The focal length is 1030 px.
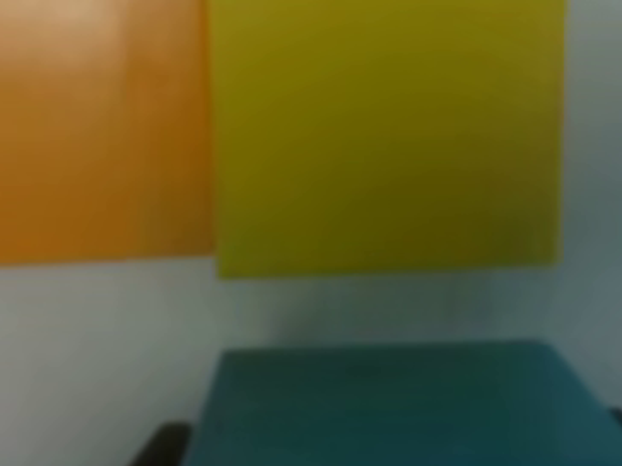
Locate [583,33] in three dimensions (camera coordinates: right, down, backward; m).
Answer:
(0.042, -0.031, -0.158)

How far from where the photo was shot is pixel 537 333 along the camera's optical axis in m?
0.166

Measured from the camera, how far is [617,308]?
166mm

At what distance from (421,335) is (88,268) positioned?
0.170 ft

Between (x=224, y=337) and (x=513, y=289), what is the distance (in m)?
0.047

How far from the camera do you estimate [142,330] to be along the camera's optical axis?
6.08 inches

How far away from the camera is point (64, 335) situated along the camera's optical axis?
0.503 feet

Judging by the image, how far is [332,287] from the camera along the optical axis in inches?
6.19

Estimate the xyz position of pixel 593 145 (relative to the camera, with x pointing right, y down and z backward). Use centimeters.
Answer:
(4.5, -1.4, -16.1)

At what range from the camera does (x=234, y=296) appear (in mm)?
156

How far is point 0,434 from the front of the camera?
0.506ft

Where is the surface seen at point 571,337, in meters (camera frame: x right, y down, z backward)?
(0.042, 0.017, -0.166)

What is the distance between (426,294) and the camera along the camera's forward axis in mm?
160

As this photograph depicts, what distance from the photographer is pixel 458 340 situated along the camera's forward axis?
0.163 m

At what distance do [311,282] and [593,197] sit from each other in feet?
0.154

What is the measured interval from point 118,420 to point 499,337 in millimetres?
61
